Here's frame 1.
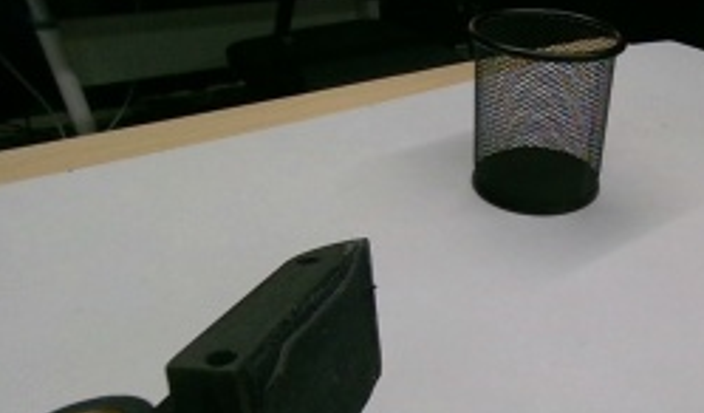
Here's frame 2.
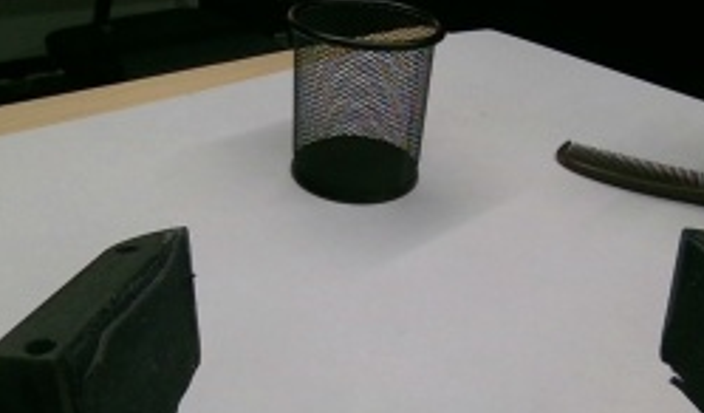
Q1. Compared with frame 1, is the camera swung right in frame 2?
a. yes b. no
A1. a.

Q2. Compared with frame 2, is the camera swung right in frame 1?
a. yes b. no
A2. b.

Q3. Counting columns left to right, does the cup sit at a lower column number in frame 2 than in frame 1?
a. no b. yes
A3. b.

